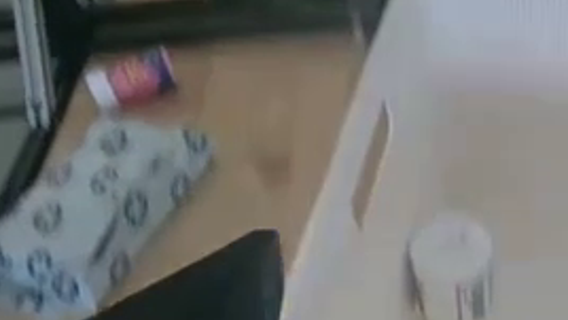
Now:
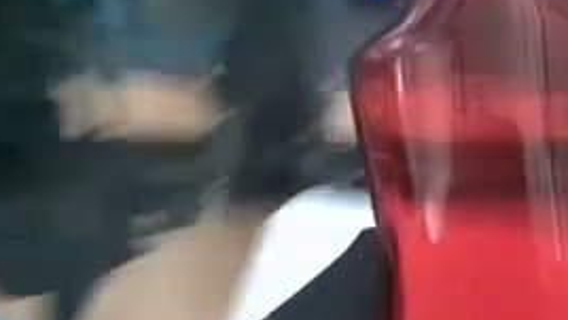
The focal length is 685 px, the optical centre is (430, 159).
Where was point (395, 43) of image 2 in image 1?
moved
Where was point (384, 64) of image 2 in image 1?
moved
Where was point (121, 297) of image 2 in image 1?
[286, 119]
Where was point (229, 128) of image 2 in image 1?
out of view
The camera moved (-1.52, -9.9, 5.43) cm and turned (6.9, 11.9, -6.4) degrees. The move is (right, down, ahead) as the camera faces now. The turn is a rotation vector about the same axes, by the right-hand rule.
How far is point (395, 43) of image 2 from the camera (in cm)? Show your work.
Same point in image 1: it moved, so can't triangulate
Depth ≈ 9.2 cm
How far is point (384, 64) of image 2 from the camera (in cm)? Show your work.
Same point in image 1: it moved, so can't triangulate
Depth ≈ 9.2 cm
